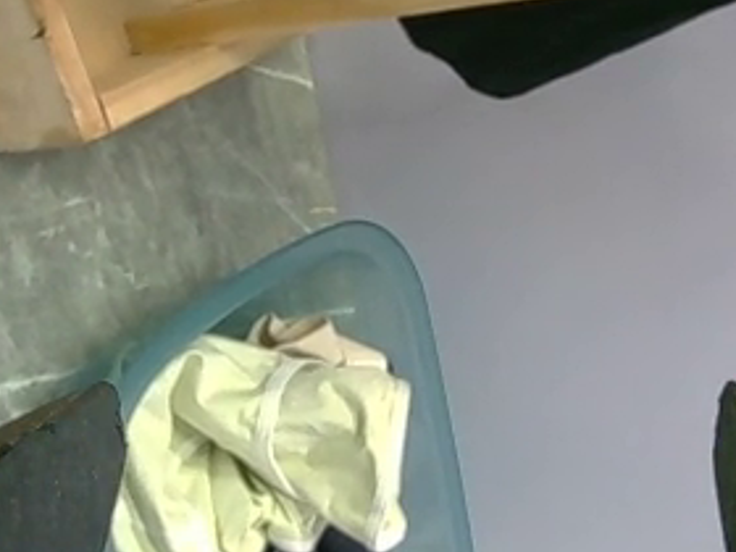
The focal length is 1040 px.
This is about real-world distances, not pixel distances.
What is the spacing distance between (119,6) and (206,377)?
17.9 cm

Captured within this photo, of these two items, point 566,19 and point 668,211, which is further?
point 668,211

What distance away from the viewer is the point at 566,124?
59.3 centimetres

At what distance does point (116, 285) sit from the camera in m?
0.501

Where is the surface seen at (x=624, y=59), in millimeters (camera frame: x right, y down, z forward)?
(142, -120, 565)

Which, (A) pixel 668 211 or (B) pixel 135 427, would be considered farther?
(A) pixel 668 211

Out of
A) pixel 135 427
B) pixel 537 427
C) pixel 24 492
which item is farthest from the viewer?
pixel 537 427

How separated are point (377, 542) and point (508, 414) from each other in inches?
8.05

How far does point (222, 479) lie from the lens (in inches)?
19.53

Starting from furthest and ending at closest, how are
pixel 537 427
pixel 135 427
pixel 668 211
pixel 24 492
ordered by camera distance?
pixel 537 427, pixel 668 211, pixel 135 427, pixel 24 492

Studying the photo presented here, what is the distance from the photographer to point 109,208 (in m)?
0.498

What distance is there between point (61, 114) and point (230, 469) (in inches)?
7.40

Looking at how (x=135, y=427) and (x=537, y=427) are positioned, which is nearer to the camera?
(x=135, y=427)

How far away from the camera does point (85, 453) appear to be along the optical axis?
0.453ft

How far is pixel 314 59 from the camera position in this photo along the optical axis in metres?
0.653

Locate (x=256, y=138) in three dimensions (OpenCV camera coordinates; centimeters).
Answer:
(-6.3, -7.9, 59.9)

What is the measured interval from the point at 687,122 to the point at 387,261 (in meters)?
0.184

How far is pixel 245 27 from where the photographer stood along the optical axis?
0.475m

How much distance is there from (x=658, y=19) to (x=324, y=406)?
23.7cm

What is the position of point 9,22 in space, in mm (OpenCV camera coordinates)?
(-134, -95, 399)

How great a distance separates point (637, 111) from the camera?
572 millimetres

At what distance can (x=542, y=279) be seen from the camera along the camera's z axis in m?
0.631

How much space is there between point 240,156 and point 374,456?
0.645 feet
